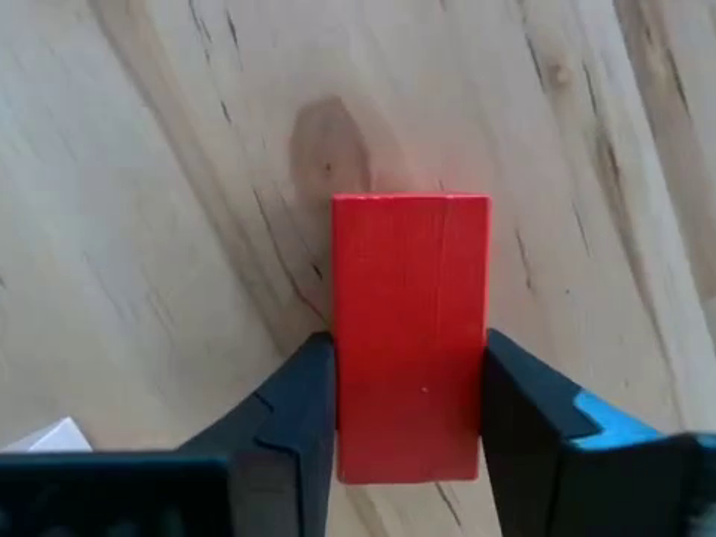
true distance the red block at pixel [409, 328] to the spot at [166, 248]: 2.2 inches
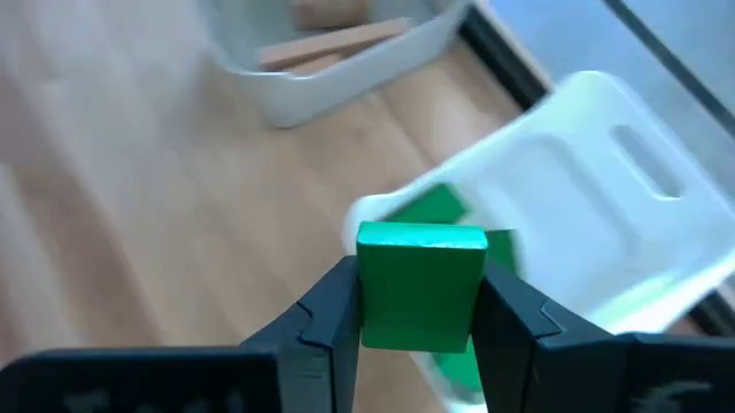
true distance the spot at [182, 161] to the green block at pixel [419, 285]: 9.8 inches
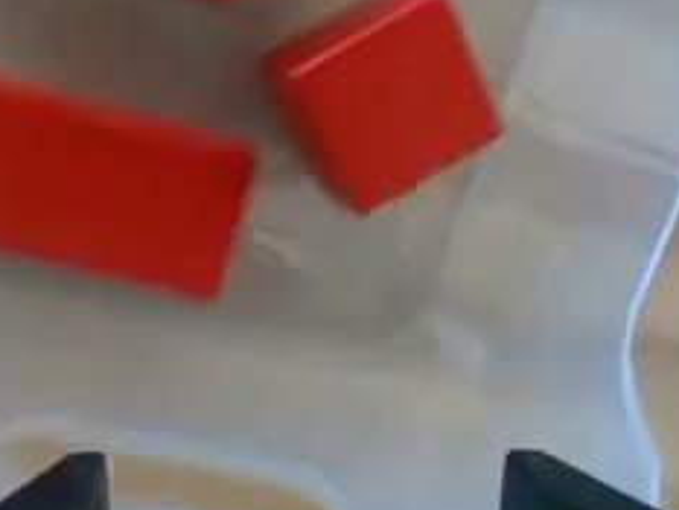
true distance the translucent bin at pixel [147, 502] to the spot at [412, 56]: 4.7 inches
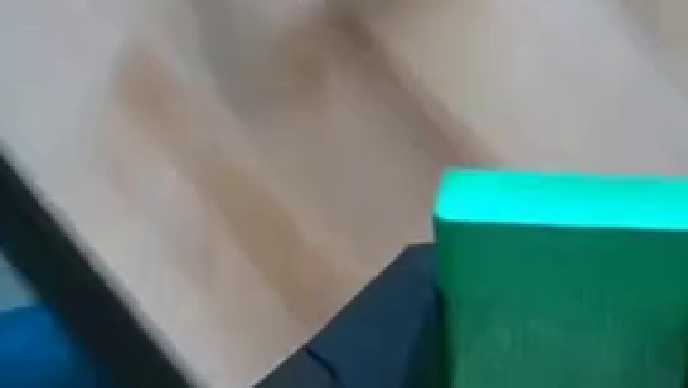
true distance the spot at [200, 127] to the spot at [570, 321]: 4.6 inches
